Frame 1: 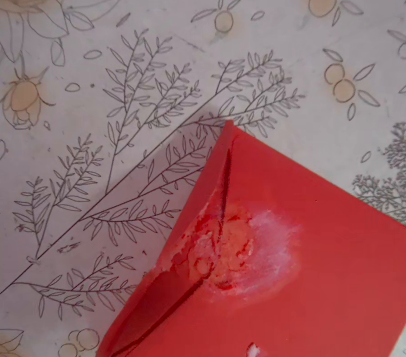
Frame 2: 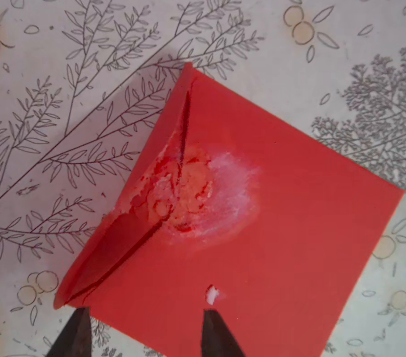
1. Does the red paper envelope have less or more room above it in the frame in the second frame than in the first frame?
Less.
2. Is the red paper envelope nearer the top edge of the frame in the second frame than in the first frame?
Yes.
